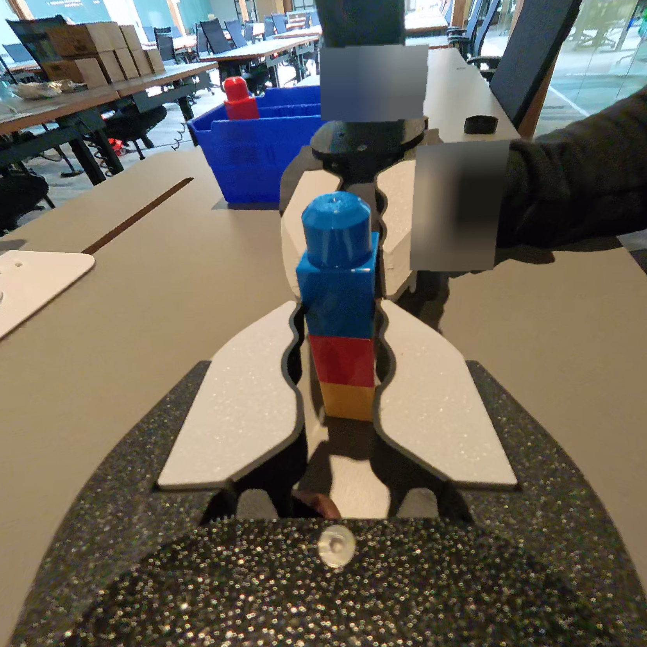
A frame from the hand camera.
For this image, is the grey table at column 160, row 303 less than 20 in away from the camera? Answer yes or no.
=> Yes
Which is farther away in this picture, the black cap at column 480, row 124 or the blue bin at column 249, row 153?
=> The black cap
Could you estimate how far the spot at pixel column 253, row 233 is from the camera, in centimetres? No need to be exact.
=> 40 cm
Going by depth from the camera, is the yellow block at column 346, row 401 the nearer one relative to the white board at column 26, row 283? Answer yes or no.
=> Yes
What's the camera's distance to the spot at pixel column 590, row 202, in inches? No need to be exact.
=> 11 in
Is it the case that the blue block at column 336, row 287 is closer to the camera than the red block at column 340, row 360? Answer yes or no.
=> Yes
